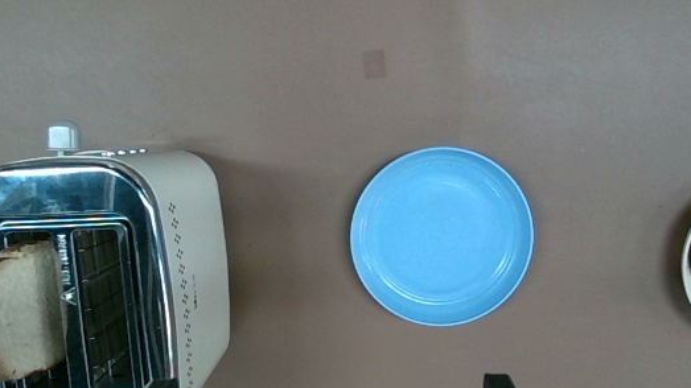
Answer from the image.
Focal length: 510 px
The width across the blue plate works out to 200 millimetres.
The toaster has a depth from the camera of 394 millimetres.
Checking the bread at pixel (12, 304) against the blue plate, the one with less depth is the bread.
